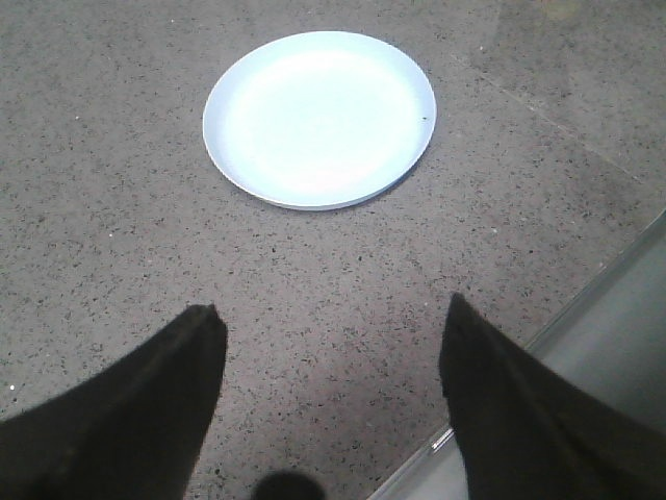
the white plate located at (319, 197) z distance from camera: 15 in
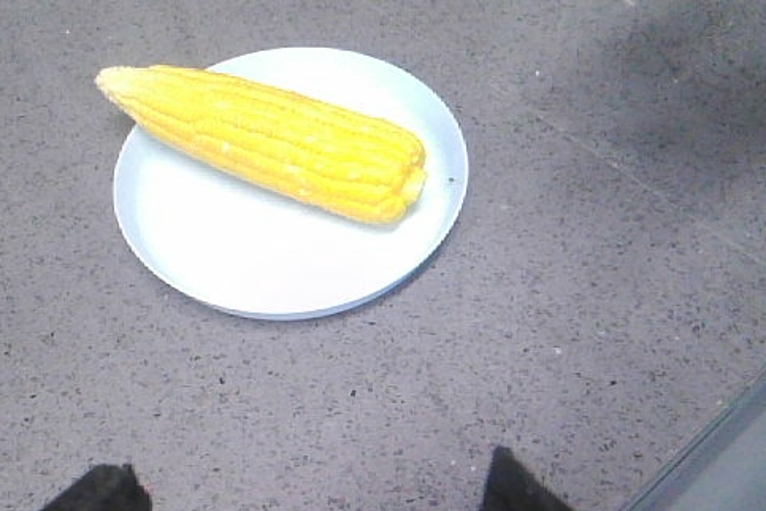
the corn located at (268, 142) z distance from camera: 15 in
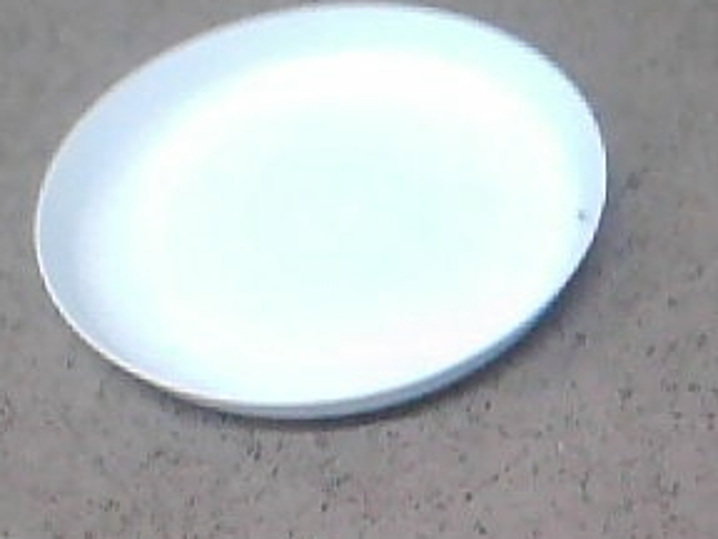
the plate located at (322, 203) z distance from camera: 16 in
